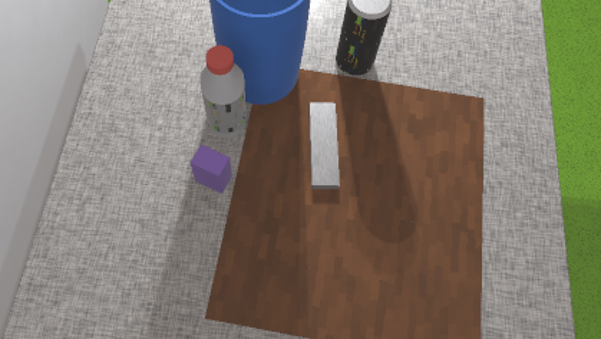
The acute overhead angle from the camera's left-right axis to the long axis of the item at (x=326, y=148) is 89°.
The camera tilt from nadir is 23°.
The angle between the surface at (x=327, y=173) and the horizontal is 0°.
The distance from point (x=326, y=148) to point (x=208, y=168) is 15.7 cm.
